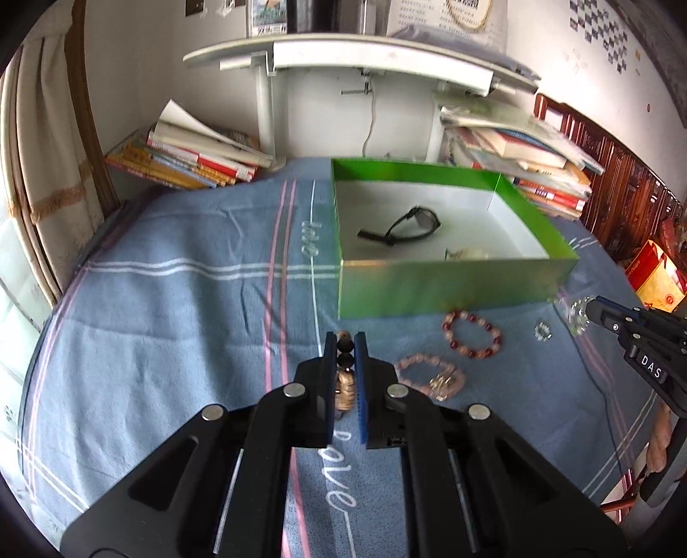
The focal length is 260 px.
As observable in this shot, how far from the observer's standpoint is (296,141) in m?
0.52

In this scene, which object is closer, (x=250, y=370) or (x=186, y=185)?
(x=250, y=370)

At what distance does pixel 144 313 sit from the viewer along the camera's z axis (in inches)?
8.92

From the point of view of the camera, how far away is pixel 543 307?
0.827ft

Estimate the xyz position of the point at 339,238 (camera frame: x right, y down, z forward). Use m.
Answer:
(-0.003, -0.028, 0.207)

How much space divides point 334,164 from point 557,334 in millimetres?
355

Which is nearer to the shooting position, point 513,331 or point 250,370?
point 250,370

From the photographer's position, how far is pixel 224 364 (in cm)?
19.9

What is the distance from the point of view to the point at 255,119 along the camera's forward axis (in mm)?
460

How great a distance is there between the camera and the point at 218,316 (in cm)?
23.3

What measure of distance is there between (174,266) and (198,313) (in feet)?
0.29

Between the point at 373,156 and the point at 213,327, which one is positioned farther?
the point at 373,156

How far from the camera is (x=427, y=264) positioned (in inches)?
7.65

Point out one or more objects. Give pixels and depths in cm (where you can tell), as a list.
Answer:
- small silver ring [542, 330]
- blurred green bracelet [577, 316]
- red-and-pink bracelet [477, 353]
- shiny green box [451, 292]: 22.3 cm
- brown wooden bead bracelet [345, 379]
- charm [442, 381]: 18.1 cm

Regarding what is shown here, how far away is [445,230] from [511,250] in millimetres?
107

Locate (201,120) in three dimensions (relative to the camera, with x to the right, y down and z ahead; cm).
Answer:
(-30.5, -32.6, 43.5)

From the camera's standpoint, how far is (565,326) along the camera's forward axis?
0.758 ft

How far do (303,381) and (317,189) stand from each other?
14.14 inches
